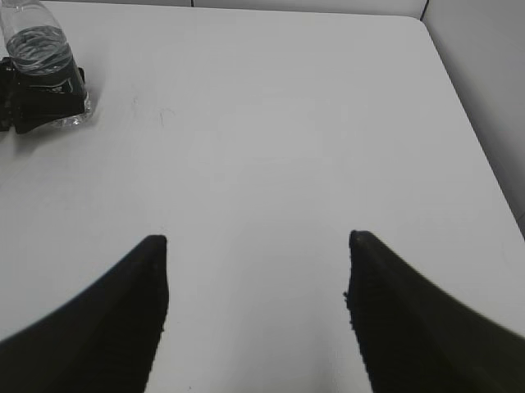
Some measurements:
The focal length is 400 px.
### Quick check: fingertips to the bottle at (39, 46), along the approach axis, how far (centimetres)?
33.6 centimetres.

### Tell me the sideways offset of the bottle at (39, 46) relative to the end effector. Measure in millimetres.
For the bottle at (39, 46): 217 millimetres to the left.

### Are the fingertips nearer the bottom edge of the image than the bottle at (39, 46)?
Yes.

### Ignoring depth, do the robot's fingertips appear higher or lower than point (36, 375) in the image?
In the image, the robot's fingertips appear higher than point (36, 375).

